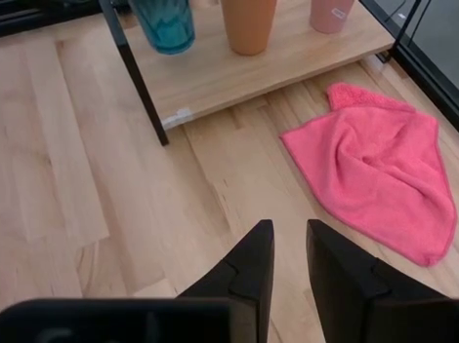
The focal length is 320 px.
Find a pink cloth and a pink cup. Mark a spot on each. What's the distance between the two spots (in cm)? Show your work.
Pink cloth: at (365, 152), depth ≈ 44.6 cm
Pink cup: at (335, 18), depth ≈ 48.9 cm
Gap in the image plane ≈ 21.5 cm
Depth gap = 48.9 − 44.6 = 4.3 cm
Total distance = √(gap in the image plane² + depth gap²) = √(21.5² + 4.3²) = 21.9 cm
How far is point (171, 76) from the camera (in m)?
0.46
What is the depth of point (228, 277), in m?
0.07
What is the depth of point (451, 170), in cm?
46.8
